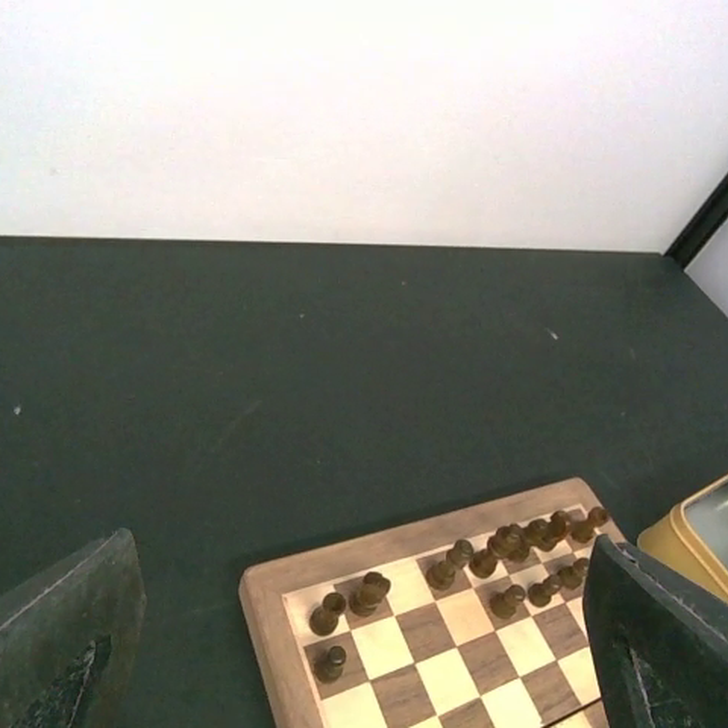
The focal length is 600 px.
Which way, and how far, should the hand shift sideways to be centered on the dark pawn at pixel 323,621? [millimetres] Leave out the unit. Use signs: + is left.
+25
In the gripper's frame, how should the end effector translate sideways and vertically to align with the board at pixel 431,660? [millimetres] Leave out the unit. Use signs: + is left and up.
-39, -242
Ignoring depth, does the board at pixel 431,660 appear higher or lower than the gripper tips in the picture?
lower
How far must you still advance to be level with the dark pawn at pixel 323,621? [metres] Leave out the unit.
0.175
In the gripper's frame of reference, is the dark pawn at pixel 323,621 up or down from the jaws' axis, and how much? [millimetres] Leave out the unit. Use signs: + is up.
-211
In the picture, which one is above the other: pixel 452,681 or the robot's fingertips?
the robot's fingertips
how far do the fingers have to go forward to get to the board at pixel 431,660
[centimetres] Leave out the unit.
17.4
